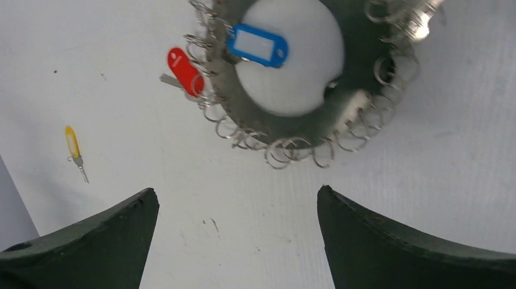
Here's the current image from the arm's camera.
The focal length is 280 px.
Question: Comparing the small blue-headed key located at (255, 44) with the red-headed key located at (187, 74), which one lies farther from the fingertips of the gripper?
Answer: The red-headed key

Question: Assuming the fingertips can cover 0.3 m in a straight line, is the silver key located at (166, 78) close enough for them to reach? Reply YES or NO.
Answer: YES

